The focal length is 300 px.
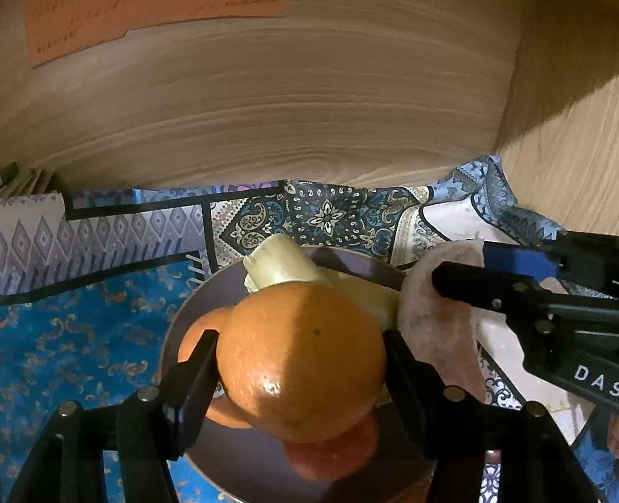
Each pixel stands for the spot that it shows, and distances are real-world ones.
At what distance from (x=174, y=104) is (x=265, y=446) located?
0.24 metres

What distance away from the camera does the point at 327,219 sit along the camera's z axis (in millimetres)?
293

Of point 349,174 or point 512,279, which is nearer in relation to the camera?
point 512,279

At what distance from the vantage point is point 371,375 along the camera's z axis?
89mm

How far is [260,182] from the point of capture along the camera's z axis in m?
0.27

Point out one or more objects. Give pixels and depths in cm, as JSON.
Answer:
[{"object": "wood-grain wall", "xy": [302, 107], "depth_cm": 23.7}]

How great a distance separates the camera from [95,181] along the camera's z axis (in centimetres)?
20.2

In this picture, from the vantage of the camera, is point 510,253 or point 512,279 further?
point 510,253

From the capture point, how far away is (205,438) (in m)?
0.13

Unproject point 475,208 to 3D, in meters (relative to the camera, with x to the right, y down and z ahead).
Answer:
(0.224, -0.059, 0.353)

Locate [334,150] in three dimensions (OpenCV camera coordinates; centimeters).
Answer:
(2.5, -9.9, 27.8)

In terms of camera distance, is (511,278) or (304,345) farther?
(511,278)

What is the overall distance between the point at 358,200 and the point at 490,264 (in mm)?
166

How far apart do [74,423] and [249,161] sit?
0.24 m

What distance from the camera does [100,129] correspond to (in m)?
0.18

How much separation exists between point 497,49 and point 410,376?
38.3cm

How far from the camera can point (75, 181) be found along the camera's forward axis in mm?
191

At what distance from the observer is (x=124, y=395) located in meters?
0.15
